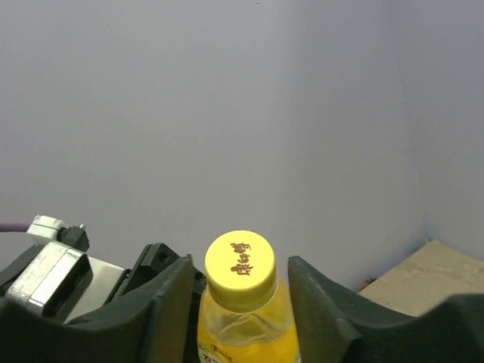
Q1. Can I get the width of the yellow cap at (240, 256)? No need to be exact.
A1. 28mm wide.

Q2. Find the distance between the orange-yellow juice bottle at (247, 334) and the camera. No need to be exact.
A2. 143mm from the camera.

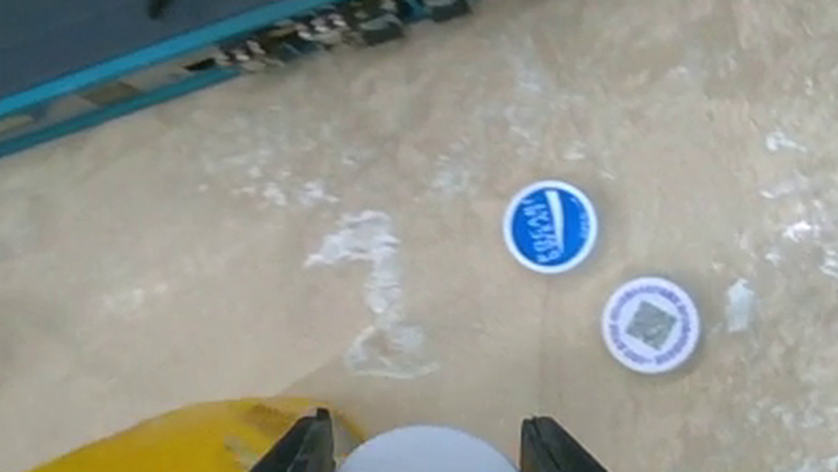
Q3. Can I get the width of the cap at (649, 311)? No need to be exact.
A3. 28mm wide.

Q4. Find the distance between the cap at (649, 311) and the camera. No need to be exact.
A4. 277mm from the camera.

